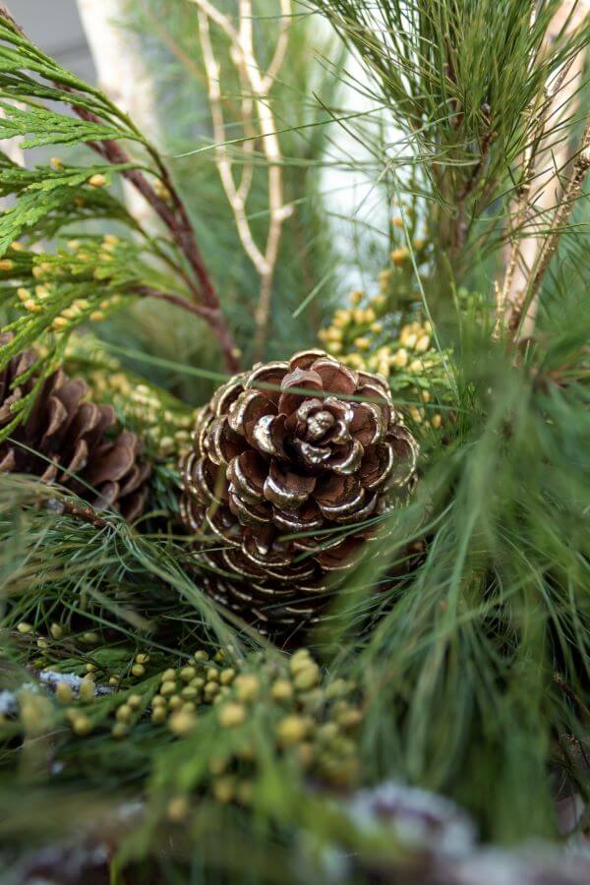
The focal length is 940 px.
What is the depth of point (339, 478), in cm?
25.3
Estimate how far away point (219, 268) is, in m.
0.405
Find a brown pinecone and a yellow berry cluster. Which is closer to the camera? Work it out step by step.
Brown pinecone: pixel (291, 484), depth ≈ 25.1 cm
Yellow berry cluster: pixel (283, 714), depth ≈ 19.0 cm
Comparison: 19.0 < 25.1
Closer: yellow berry cluster
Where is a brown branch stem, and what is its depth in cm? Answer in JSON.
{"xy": [178, 234], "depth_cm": 31.4}
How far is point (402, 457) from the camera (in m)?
0.257
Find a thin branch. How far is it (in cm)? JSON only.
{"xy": [77, 511], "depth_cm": 24.5}
